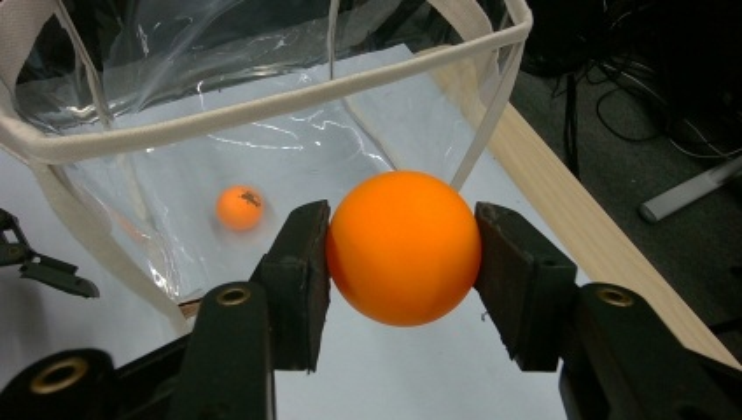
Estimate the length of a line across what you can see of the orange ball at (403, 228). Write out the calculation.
True span ≈ 3.5 cm
Edges: (403, 172), (403, 324)
Apparent span = 324 - 172 = 152 px
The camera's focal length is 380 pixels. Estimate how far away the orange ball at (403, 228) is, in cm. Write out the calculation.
Depth = focal length · true span / apparent span = 380 · 3.5 / 152 = 8.8 cm
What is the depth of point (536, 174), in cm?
45.6
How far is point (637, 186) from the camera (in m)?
1.327
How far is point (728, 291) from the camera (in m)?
1.181
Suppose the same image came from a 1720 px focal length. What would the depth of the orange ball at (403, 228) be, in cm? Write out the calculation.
Depth = focal length · true span / apparent span = 1720 · 3.5 / 152 = 39.6 cm
